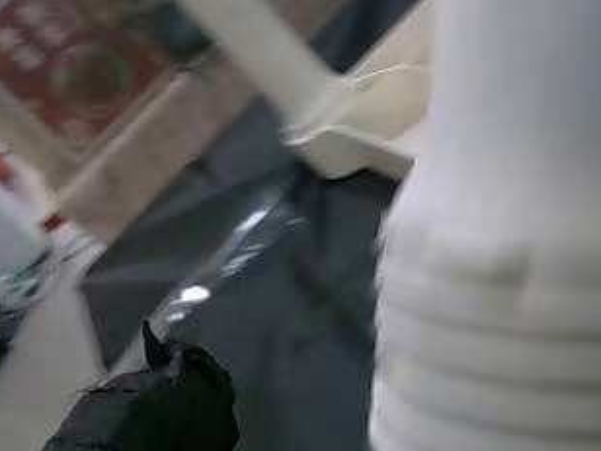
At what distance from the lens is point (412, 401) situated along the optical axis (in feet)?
0.274

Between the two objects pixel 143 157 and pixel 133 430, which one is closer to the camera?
pixel 133 430

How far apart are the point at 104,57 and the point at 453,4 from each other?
3.329 ft

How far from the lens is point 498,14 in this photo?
0.078 m

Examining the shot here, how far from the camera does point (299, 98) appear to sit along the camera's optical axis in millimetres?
498

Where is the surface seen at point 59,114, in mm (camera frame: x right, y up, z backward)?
(-293, 135, -1055)

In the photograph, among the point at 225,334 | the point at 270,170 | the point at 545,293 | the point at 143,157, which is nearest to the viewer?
the point at 545,293

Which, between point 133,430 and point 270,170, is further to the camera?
point 270,170

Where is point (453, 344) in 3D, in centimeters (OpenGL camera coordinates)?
(1.5, -1.2, -7.8)

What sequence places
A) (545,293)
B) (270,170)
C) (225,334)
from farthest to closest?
(270,170)
(225,334)
(545,293)

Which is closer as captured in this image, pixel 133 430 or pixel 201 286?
pixel 133 430

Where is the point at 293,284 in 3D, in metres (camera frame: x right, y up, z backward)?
(-0.003, -0.034, -0.456)

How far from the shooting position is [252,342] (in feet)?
1.448

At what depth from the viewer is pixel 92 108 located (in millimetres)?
1062

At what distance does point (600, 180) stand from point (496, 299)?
1.5cm

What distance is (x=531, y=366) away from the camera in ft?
0.240

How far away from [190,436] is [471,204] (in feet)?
0.138

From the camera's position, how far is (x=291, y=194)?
1.788 feet

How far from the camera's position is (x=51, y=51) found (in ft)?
3.385

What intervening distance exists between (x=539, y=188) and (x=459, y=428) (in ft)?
0.083

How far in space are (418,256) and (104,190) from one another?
101.0 centimetres

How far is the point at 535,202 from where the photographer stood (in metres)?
0.074
